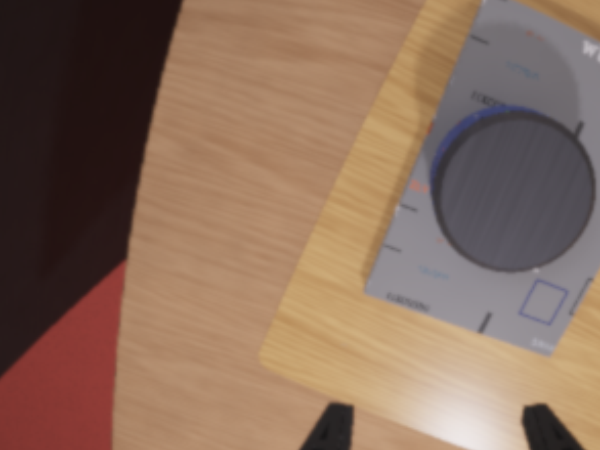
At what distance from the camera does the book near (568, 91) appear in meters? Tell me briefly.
Around 0.259 metres.
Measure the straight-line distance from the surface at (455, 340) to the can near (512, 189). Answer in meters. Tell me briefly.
roughly 0.121 metres
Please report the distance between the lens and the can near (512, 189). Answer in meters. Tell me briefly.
It's 0.248 metres away.
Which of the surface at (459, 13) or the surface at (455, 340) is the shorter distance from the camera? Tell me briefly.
Looks like the surface at (459, 13).
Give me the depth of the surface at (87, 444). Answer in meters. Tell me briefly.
About 1.677 metres from the camera.
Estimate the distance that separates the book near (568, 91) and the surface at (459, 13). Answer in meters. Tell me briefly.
That's roughly 0.072 metres.
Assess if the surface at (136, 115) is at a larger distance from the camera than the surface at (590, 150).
yes
